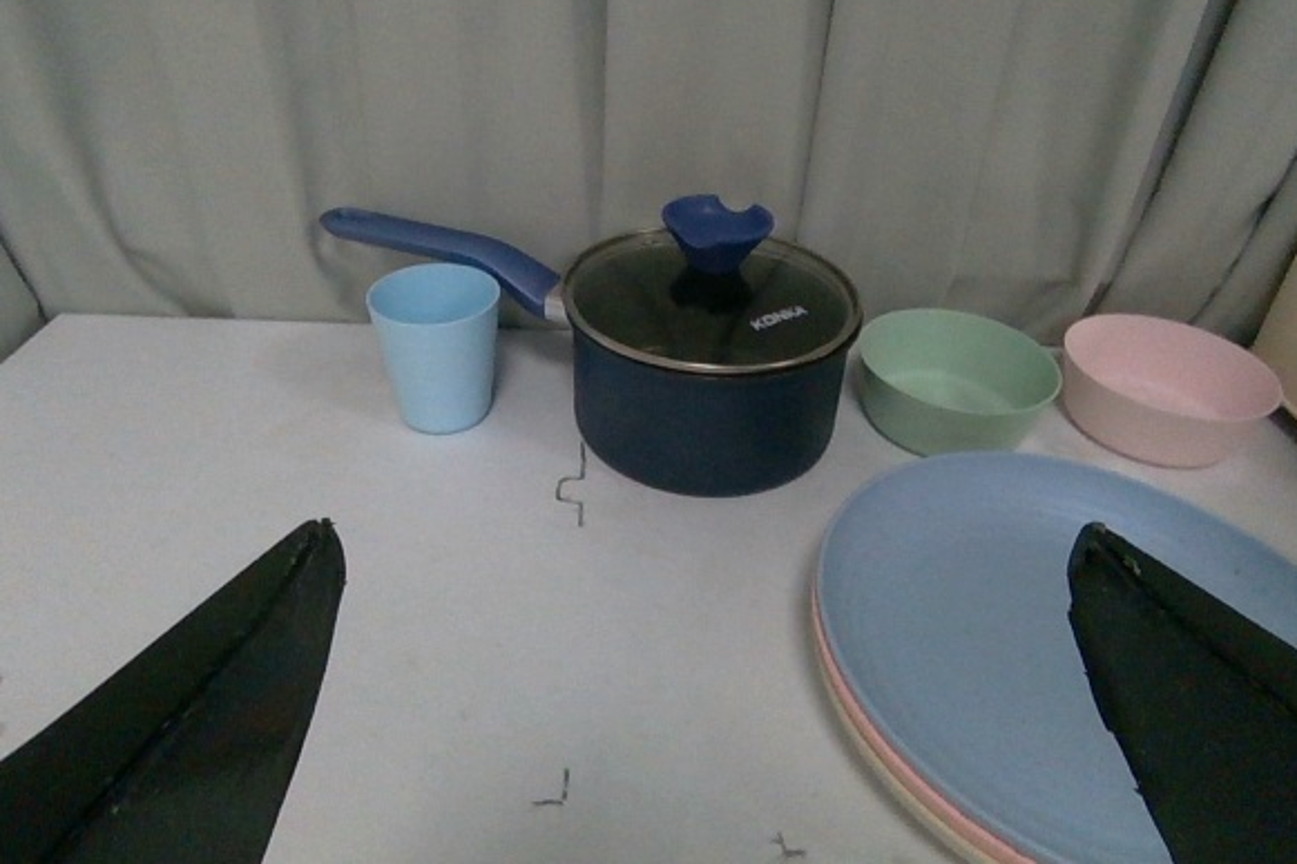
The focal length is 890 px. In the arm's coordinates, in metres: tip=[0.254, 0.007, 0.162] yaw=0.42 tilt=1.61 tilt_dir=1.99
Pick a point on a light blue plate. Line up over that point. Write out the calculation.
Light blue plate: pixel (943, 574)
Where the gripper would land: below the image
Gap right in the image ~ 0.166 m
Gap up in the image ~ 0.251 m
Image right, in the arm's axes = (cos(yaw), sin(yaw)) = (cos(0.42), sin(0.42)) = (0.913, 0.408)
Image up, in the arm's axes = (-sin(yaw), cos(yaw)) = (-0.408, 0.913)
Move = gap right * image right + gap up * image up = 0.166 * (0.913, 0.408) + 0.251 * (-0.408, 0.913) = (0.049, 0.297) m
Goal = tip + move = (0.254, 0.007) + (0.049, 0.297) = (0.303, 0.304) m
Distance to move = sqrt(0.049**2 + 0.297**2) = 0.301 m
Lined up already (within 0.02 m)? 0.301 >= 0.02, so no
